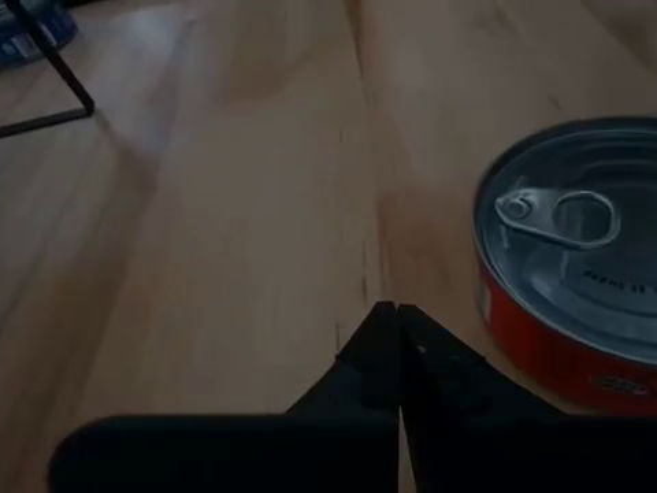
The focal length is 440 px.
Tell me by how much pixel [379, 148] is farther from the camera than the tin at [635, 260]. I need it in cm. Number only.
Answer:
10.0
If I'm looking through this camera, how far away is pixel [271, 375]? I need it in cm. Number only.
Answer:
14.4
depth of pixel [59, 382]
I need it in cm. Number only.
Answer:
16.4
How far is the tin at [635, 260] to pixel [141, 102]? I need it in cm. Number only.
Answer:
28.9
pixel [141, 102] further from lens than pixel [352, 107]
Answer yes or no.
Answer:
yes
